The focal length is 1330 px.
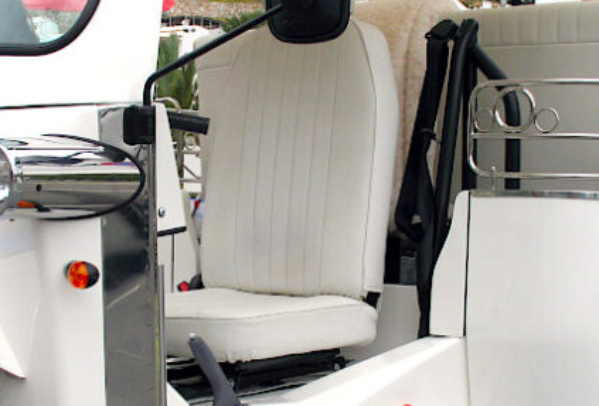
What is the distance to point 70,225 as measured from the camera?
11.1 ft

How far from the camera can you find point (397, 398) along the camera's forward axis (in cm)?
419

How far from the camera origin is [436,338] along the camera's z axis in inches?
174

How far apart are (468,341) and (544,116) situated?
122 cm

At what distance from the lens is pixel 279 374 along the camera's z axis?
172 inches

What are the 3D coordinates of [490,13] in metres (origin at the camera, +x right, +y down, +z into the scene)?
(0.77, -0.77, 5.38)

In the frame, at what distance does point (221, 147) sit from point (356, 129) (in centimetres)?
67

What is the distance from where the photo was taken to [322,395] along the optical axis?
406 centimetres

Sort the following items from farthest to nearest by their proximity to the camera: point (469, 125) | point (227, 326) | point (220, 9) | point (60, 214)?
point (220, 9)
point (469, 125)
point (227, 326)
point (60, 214)

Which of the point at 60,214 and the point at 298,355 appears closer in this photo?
the point at 60,214

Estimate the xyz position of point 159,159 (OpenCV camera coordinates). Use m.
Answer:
(-0.39, -0.12, 3.68)

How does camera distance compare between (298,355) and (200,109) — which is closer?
(298,355)

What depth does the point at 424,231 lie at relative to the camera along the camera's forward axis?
4754 mm

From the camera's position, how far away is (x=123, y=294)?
136 inches

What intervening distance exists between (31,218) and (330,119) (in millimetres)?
1712

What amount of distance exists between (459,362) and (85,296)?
1483mm

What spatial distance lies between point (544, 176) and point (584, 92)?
106 centimetres

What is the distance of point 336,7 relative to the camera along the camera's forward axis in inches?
138

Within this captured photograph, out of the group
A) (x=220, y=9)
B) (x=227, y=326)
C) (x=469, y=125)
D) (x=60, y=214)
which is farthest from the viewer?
(x=220, y=9)

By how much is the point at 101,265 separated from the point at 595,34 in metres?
2.44

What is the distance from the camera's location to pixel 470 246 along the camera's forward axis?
173 inches

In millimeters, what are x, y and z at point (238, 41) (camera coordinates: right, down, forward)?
(-241, -639, 5233)

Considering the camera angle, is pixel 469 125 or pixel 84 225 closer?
pixel 84 225
